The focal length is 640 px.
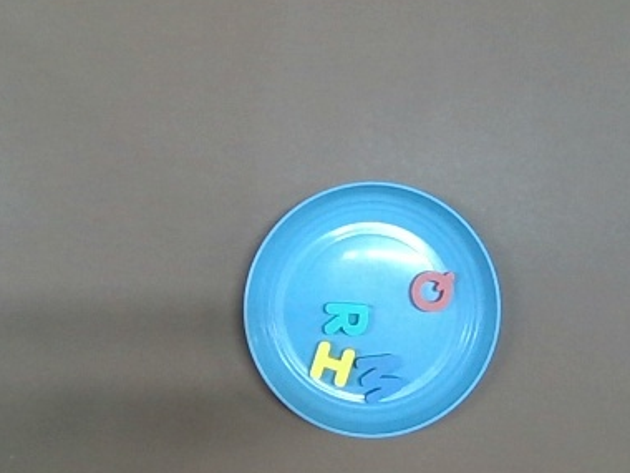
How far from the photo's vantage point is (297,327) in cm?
50.5

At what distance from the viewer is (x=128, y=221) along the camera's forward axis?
0.515m

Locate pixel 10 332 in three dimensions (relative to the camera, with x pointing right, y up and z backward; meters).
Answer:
(-0.244, -0.078, -0.515)

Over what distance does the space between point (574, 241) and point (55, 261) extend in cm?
41.7

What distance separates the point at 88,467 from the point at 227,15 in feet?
1.240

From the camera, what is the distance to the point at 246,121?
516 mm

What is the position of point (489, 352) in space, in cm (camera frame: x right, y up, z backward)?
(13.5, -9.0, -48.6)

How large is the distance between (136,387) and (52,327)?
0.083m

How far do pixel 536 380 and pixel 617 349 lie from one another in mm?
71

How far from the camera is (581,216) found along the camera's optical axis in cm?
51.2

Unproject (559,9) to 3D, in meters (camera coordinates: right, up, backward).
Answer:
(0.195, 0.181, -0.515)

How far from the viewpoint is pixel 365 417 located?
498mm

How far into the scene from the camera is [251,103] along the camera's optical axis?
0.516 metres

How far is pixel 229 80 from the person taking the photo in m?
0.516

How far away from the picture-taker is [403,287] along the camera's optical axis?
0.507 meters

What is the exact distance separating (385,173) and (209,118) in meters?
0.146

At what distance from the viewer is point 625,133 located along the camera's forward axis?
51.3cm

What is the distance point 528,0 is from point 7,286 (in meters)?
0.473
